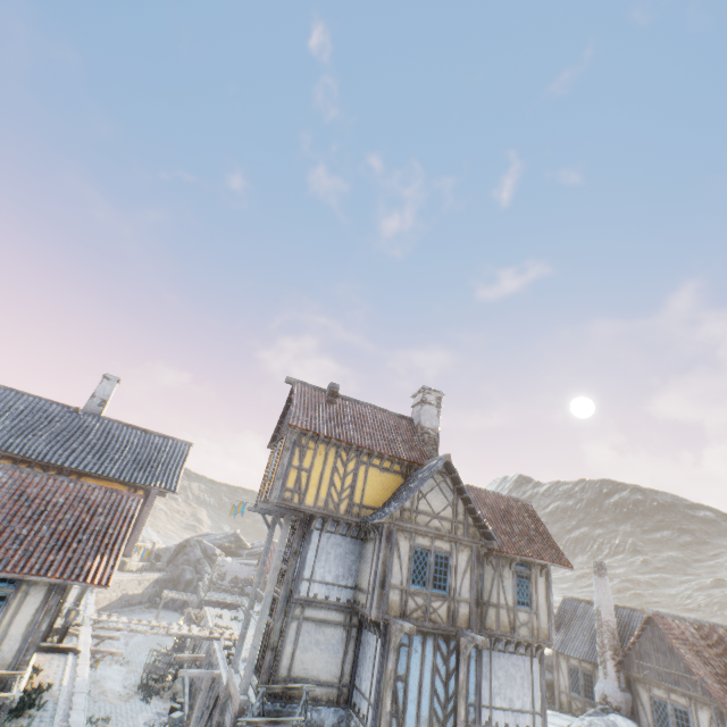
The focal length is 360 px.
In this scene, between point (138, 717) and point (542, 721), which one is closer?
point (542, 721)

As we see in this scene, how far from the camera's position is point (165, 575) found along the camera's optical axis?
1805 inches

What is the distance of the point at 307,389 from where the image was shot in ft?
60.3

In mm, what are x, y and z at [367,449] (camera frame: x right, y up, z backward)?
(176, -3786, -16047)

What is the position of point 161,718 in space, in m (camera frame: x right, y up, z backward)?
(-10.53, -18.54, -18.98)

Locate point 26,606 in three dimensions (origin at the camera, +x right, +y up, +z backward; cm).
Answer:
(-1053, -758, -1137)

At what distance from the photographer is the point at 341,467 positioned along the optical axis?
15.6 meters

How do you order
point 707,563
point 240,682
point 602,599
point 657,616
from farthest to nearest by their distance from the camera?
1. point 707,563
2. point 602,599
3. point 657,616
4. point 240,682

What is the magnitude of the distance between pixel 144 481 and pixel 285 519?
28.7 feet

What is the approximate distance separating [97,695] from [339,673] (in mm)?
16847

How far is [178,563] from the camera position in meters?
48.8

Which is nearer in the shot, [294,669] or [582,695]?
[294,669]

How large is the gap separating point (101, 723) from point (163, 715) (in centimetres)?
305

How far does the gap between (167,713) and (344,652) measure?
1413 cm

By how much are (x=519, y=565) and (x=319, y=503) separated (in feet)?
30.6

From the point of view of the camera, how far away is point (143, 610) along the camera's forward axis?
135 ft

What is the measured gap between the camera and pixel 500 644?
14.9 meters

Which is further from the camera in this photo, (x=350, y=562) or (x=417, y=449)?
(x=417, y=449)

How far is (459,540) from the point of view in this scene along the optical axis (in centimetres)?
1431

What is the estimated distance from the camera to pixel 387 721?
10977 mm

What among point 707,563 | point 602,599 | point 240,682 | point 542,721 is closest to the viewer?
point 240,682

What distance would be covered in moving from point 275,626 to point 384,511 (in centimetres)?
563

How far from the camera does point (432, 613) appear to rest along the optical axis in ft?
42.4
